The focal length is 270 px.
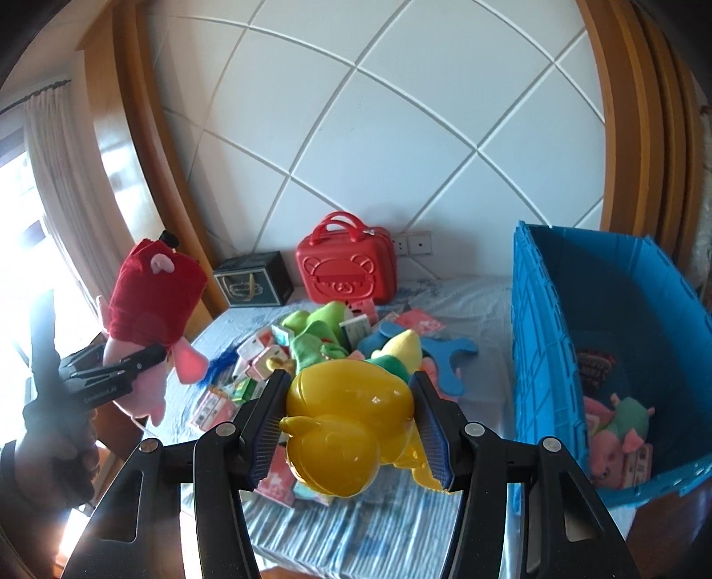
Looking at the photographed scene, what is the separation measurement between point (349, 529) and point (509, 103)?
3.612 ft

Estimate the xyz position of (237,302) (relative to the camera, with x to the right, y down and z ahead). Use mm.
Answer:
(-433, 1, 994)

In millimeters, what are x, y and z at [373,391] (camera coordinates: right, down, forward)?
(9, 34, 101)

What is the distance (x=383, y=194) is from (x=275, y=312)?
0.514 meters

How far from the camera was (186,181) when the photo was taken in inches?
34.05

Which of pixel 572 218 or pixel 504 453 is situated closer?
pixel 504 453

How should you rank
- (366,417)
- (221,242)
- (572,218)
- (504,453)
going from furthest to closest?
(221,242) → (572,218) → (366,417) → (504,453)

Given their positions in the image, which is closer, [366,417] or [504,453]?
[504,453]

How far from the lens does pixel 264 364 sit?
59.7 cm

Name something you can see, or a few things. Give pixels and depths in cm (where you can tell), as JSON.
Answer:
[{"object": "yellow plastic toy", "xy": [347, 428], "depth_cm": 8.8}, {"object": "blue crate", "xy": [623, 312]}]

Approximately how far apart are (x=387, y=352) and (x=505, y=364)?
0.292 meters

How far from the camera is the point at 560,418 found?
200mm

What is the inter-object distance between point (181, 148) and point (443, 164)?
36.22 inches

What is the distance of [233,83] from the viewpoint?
1.979ft

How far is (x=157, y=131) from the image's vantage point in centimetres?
70.5

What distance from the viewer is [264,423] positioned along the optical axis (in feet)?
0.270

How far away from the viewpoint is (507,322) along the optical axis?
2.138 feet

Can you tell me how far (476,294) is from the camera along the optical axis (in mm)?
770
